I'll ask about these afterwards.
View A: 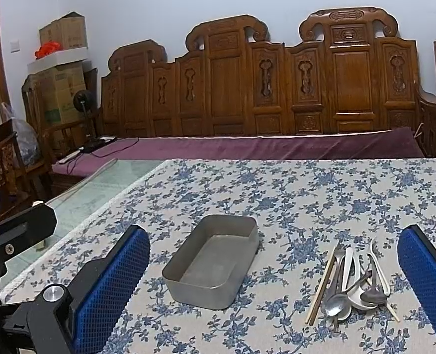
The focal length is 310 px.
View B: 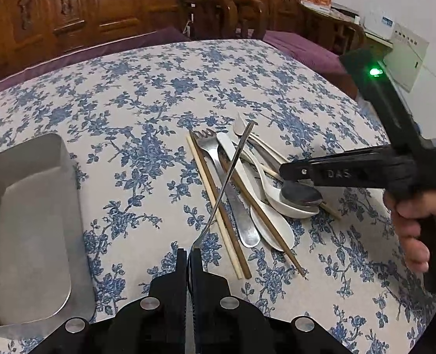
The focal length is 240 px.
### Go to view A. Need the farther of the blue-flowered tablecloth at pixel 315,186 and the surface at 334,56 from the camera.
The surface at 334,56.

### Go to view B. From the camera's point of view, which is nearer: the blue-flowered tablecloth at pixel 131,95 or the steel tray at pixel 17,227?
The steel tray.

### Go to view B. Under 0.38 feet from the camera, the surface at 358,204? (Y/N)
N.

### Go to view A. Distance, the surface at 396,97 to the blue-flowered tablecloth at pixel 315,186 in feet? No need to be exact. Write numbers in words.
Three feet.

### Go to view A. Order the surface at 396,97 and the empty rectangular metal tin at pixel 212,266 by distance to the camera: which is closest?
The empty rectangular metal tin at pixel 212,266.

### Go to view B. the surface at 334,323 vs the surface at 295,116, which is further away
The surface at 295,116.

